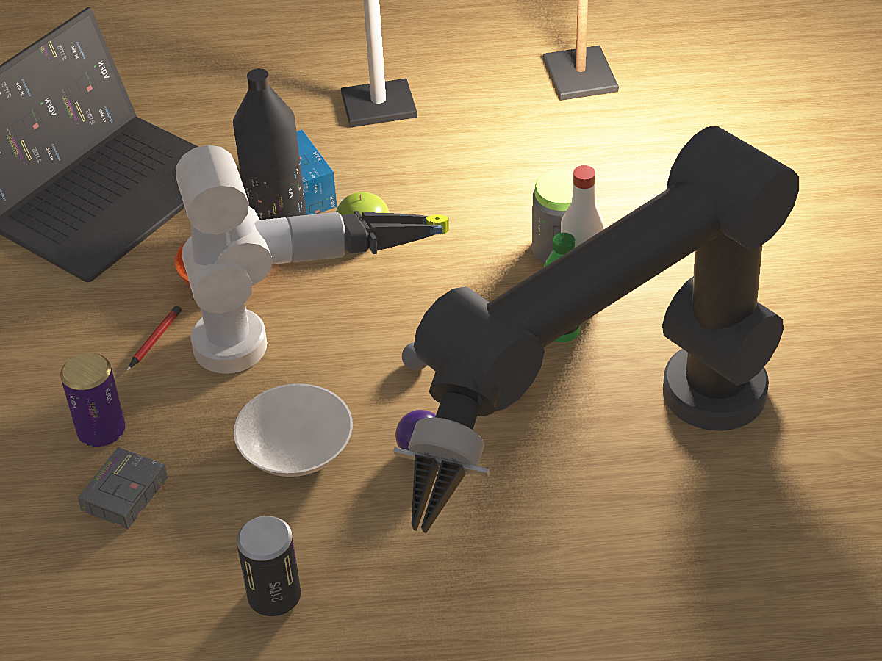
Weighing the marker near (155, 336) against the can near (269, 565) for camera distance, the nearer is the can.
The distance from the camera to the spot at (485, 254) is 8.1 ft.
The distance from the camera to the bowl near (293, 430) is 7.3 ft.
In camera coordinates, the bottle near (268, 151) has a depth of 7.6 ft.
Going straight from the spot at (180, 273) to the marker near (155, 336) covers 0.3 ft.
